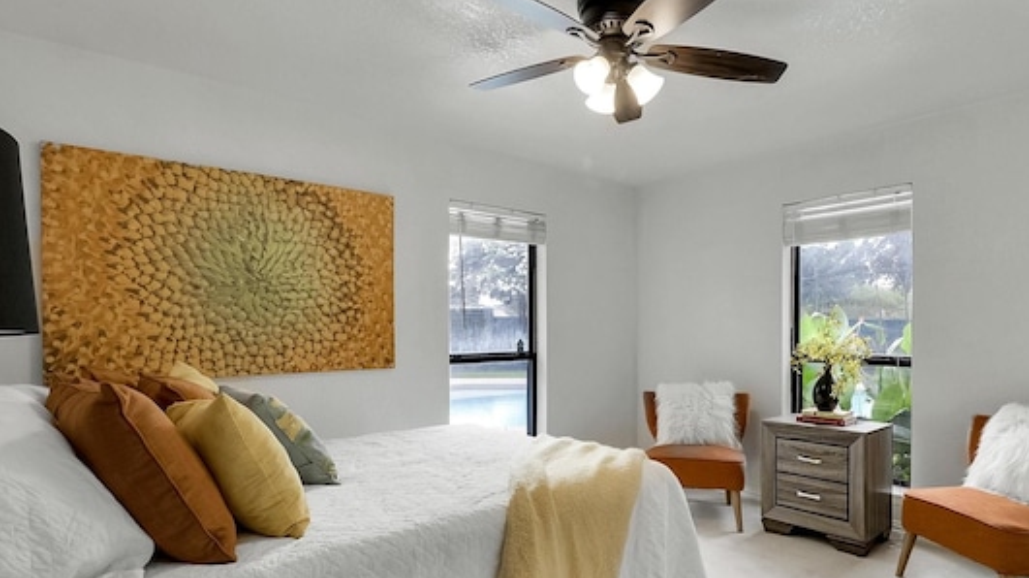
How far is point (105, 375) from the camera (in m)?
2.58
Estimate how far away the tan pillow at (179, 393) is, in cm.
199.8
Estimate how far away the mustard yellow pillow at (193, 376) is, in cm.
253.1
